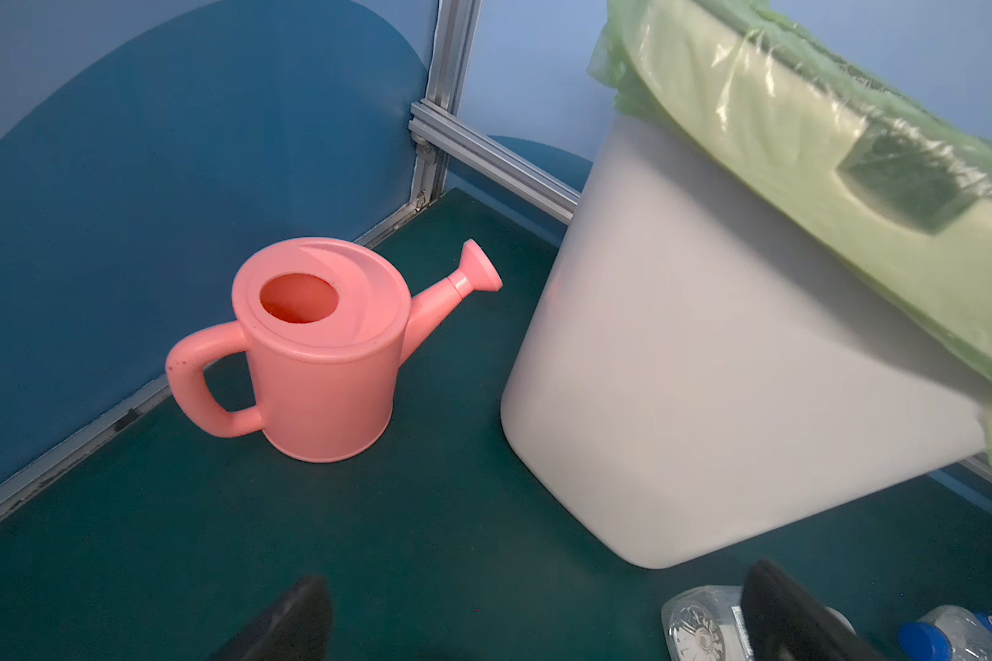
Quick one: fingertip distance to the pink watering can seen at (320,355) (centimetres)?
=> 17.3
